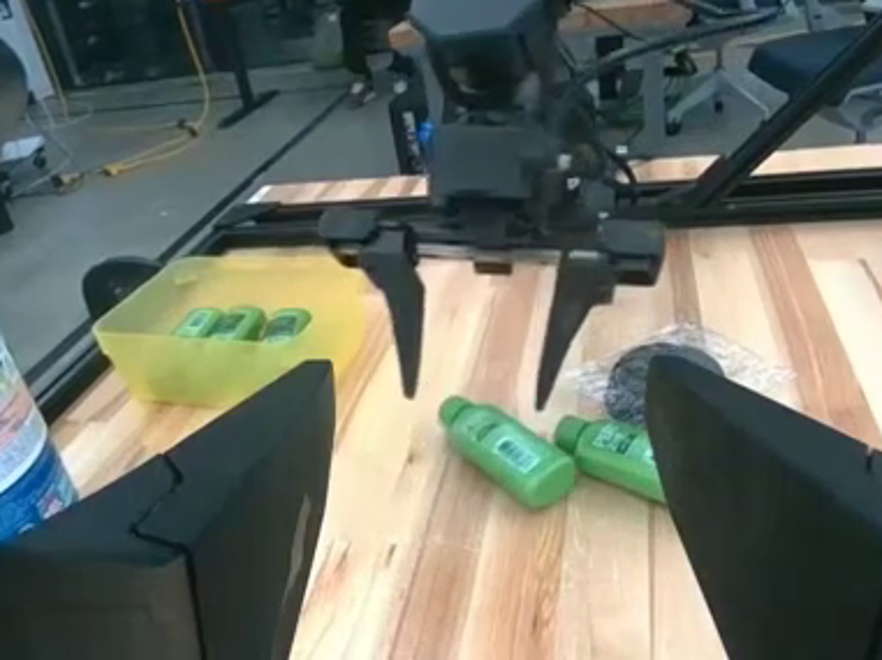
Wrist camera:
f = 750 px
For a 2.7 inches opening, is the green mini bottle seen at x=505, y=450 narrow enough? Answer: yes
How distant is the yellow container seen at x=197, y=371 from the green mini bottle seen at x=505, y=450? Answer: The Euclidean distance from the green mini bottle seen at x=505, y=450 to the yellow container seen at x=197, y=371 measures 9.8 inches.
Hey, which is nearer the camera, the green mini bottle seen at x=505, y=450 or the yellow container seen at x=197, y=371? Answer: For the green mini bottle seen at x=505, y=450 versus the yellow container seen at x=197, y=371, closer to the camera is the green mini bottle.
